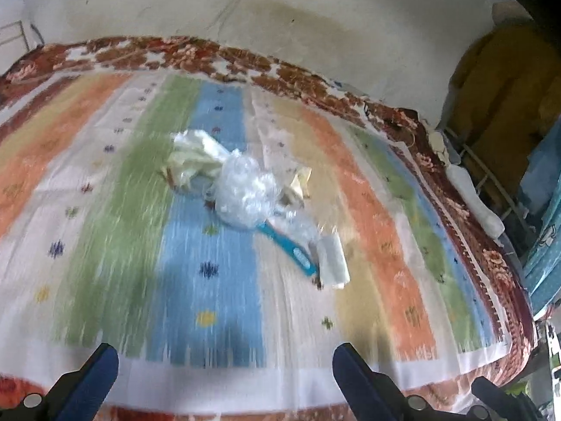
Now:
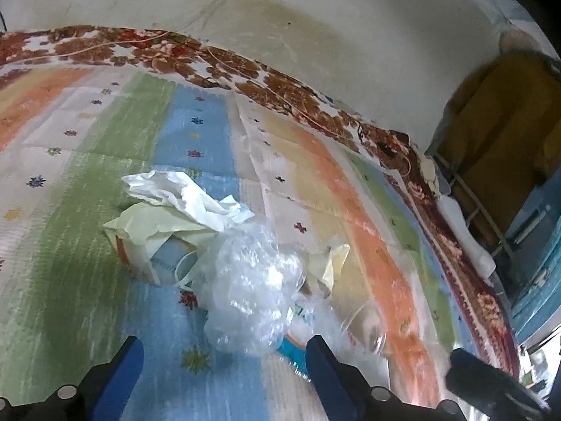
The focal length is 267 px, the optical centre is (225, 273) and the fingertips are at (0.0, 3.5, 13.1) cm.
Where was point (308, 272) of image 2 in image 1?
[284, 186]
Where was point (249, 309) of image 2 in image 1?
[238, 191]
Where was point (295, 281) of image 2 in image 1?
[274, 189]
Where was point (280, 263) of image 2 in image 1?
[262, 177]
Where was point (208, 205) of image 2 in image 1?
[220, 151]
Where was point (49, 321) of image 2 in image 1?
[125, 211]
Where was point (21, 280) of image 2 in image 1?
[107, 194]
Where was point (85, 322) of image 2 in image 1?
[147, 210]
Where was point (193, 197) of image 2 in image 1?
[210, 145]
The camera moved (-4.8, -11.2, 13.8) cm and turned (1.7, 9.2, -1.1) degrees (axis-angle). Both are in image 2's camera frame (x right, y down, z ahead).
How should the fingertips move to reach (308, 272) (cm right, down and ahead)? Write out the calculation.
Match in image 1: (284, 186)
Lens distortion: too large to triangulate
Estimated depth ≈ 22.9 cm
Right of the camera ≈ 7.4 cm
Down from the camera ≈ -0.1 cm
Offset = (right, down, depth) - fingertips = (7.4, -0.1, 22.9) - (0.0, 3.5, 13.1) = (7.4, -3.6, 9.8) cm
Between the fingers? no
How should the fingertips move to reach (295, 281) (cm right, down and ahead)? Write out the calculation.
Match in image 1: (274, 189)
Lens distortion: too large to triangulate
Estimated depth ≈ 21.4 cm
Right of the camera ≈ 5.8 cm
Down from the camera ≈ 0.6 cm
Offset = (right, down, depth) - fingertips = (5.8, 0.6, 21.4) - (0.0, 3.5, 13.1) = (5.8, -2.9, 8.3) cm
Between the fingers? no
